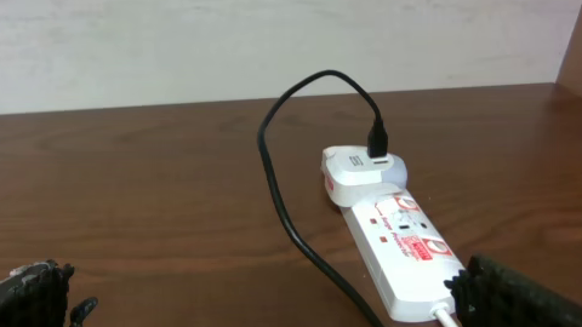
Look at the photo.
### For alignment with the strip at x=404, y=246, is a rightward move of the end effector required?
Yes

### how far away is the strip at x=404, y=246 from the camera in this shot
(Unit: cm)
Approx. 30 centimeters

